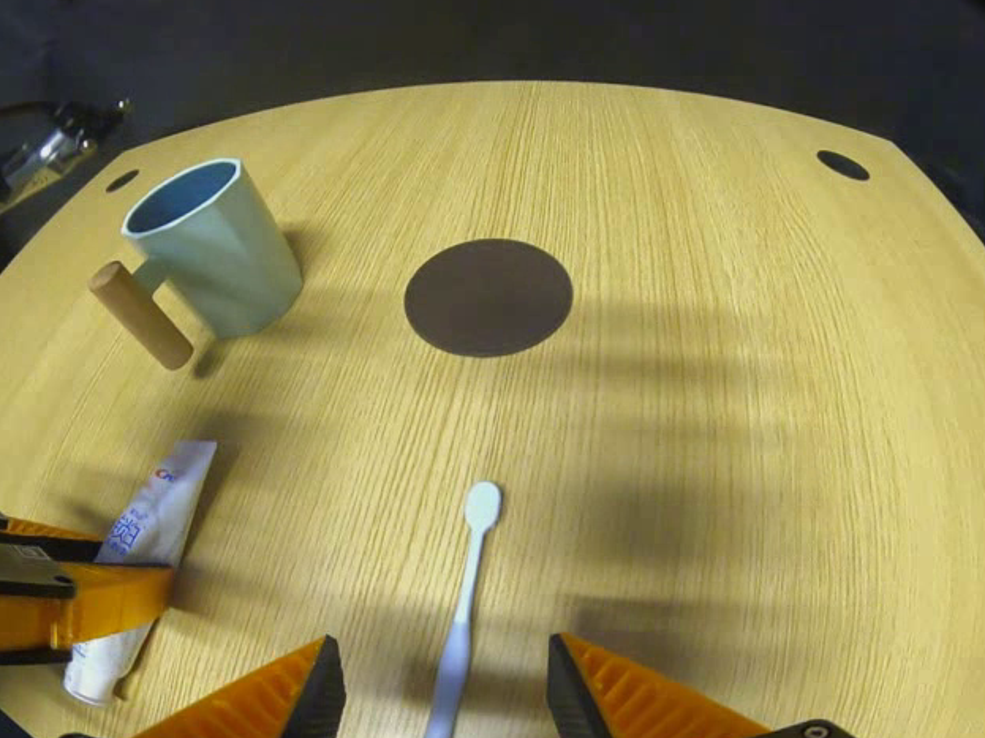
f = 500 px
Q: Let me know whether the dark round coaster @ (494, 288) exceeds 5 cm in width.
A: yes
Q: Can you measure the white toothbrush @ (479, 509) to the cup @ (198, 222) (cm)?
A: roughly 19.4 cm
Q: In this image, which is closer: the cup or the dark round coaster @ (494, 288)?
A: the cup
